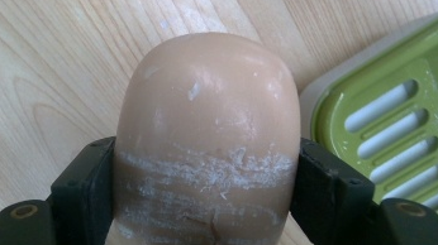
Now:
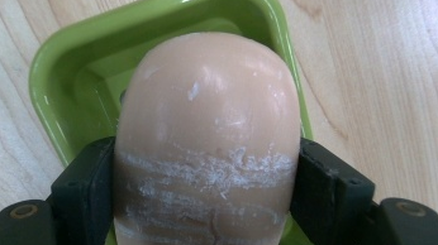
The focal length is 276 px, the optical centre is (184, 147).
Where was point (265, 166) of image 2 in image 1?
moved
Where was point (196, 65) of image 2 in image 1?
moved
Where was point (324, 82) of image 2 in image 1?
out of view
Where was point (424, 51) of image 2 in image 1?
out of view
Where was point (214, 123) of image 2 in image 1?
moved
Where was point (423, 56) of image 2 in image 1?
out of view
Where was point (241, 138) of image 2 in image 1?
moved
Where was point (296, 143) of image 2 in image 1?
on the gripper
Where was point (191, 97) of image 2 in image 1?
moved
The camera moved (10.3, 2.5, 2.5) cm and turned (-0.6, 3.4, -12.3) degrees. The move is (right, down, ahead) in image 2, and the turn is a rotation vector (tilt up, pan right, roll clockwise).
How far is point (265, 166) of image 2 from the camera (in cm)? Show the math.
In image 1: it moved, so can't triangulate
Depth ≈ 7.6 cm
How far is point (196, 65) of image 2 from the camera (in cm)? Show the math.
In image 1: it moved, so can't triangulate
Depth ≈ 7.2 cm
